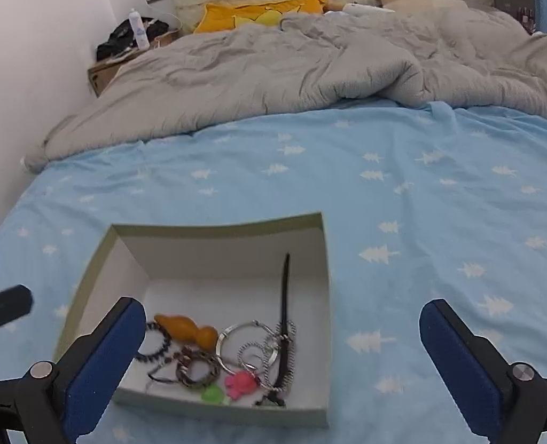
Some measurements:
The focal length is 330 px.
**Question:** the depth at the surface at (419,419) (centimetres)? Digits only.
**Answer:** 24.2

**Question:** Tell me the distance from the camera to the surface at (364,171). Use centimetres. Digits only.
**Answer:** 49.2

**Question:** Which sits further from the lens, the surface at (263,160) or the surface at (334,41)?
**Answer:** surface at (334,41)

**Question:** In this picture, how far from the camera is the surface at (381,333) (centimetres)? Digits only.
**Answer:** 31.5

